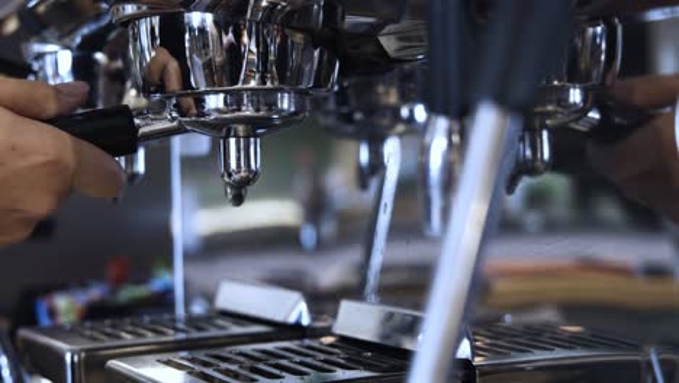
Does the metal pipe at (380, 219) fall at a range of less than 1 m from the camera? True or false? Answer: true
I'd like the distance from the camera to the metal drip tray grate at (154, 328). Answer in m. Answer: approx. 0.723 m
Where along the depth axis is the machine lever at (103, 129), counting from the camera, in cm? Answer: approx. 58.7 cm
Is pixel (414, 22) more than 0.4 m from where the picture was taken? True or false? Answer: true
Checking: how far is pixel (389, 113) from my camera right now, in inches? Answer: approx. 29.1 in
